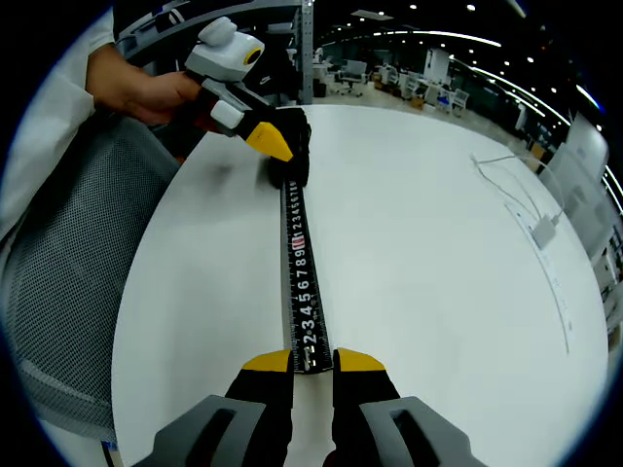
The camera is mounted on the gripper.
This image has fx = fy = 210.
In camera coordinates, the spot at pixel (370, 323) has a depth of 14.8 cm.
The camera sees the spot at pixel (329, 272) at a depth of 17.3 cm.
The spot at pixel (243, 194) lies at roughly 22.9 cm from the camera.
A straight line from the spot at pixel (445, 112) to the spot at pixel (370, 323) would be 435.9 cm long.
Going straight from the spot at pixel (243, 194) to the spot at pixel (334, 201) covers 10.6 cm.
Relative to the camera, the spot at pixel (334, 201) sits at a depth of 22.3 cm.
